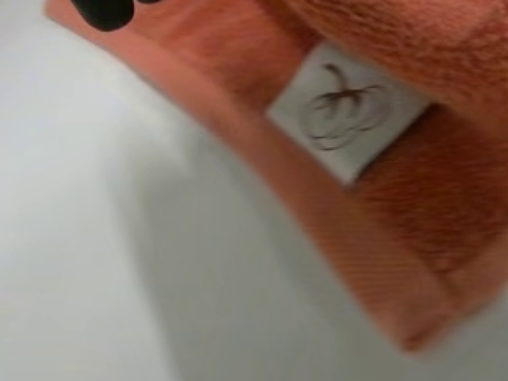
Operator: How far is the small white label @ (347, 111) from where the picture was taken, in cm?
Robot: I'd say 18.2 centimeters.
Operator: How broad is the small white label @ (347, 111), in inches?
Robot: roughly 1.3 inches
